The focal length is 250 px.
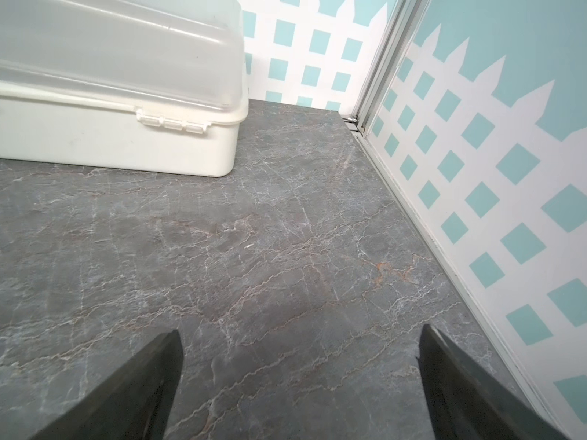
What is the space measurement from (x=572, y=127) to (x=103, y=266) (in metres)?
0.423

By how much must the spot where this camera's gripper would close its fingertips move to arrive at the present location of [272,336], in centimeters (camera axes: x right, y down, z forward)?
(-1.7, 3.0, 8.2)

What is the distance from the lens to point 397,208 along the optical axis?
1.051 ft

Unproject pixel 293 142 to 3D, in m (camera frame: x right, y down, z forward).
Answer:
(0.000, -0.109, 0.366)

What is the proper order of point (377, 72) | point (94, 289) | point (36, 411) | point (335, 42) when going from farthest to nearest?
point (377, 72) > point (335, 42) > point (94, 289) > point (36, 411)

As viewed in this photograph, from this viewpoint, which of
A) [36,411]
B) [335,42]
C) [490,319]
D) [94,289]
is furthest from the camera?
[335,42]

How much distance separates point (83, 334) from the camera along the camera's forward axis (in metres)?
0.154

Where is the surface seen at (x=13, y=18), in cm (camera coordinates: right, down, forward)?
(-18.3, -12.3, 15.9)

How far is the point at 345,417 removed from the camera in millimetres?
158

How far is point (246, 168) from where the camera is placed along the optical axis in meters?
0.296

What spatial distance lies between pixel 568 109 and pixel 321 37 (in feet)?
1.093

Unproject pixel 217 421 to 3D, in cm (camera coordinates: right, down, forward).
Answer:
(-4.3, 10.6, 14.3)

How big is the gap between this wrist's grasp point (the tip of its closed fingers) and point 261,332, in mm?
90

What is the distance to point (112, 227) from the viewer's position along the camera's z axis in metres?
0.205

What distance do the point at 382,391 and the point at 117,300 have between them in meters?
0.192

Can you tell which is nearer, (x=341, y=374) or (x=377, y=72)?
(x=341, y=374)

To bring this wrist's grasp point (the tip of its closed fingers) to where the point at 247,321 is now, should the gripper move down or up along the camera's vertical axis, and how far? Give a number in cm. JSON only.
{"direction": "down", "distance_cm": 2.0}

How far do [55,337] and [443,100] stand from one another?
0.471 metres

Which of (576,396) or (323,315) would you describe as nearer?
(323,315)

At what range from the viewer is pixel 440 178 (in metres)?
0.352

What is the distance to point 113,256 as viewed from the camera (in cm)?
19.0

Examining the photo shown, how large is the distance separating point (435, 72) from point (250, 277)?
1.285 feet

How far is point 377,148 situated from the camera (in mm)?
479

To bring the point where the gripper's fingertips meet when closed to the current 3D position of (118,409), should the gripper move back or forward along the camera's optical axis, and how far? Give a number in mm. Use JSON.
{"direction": "back", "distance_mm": 29}

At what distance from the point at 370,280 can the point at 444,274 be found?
0.094m

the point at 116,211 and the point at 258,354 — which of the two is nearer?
the point at 258,354

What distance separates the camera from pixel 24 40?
16.6cm
